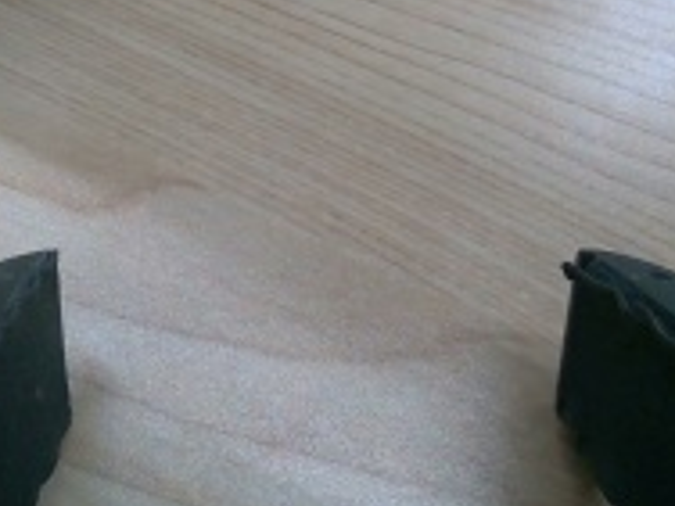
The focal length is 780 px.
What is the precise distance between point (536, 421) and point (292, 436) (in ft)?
0.108

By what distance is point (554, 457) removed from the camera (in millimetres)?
106

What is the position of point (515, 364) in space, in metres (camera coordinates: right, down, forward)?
(0.024, 0.016, 0.113)

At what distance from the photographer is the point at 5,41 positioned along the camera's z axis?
135 millimetres

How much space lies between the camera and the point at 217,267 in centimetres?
11.6

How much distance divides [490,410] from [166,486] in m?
0.045

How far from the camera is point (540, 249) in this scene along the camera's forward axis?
0.123 meters

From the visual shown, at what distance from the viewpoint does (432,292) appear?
0.117 metres

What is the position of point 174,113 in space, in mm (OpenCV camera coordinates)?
(-28, -24, 130)

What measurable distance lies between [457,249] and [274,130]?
36 mm

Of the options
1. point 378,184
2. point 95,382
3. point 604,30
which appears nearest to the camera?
point 95,382

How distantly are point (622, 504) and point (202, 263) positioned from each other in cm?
6.4

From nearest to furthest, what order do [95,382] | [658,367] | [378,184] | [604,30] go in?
[658,367], [95,382], [378,184], [604,30]

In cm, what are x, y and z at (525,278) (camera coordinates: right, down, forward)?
(2.8, 0.4, 12.0)

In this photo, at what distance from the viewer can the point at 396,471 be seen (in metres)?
0.103

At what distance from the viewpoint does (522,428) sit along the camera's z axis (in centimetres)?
10.8

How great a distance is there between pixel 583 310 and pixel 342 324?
0.036 meters

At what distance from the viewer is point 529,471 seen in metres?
0.105

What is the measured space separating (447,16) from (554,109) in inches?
1.06

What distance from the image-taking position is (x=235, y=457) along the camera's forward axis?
4.02 inches

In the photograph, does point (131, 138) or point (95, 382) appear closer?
point (95, 382)

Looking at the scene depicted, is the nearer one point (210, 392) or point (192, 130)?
point (210, 392)

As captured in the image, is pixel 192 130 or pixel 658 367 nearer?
pixel 658 367
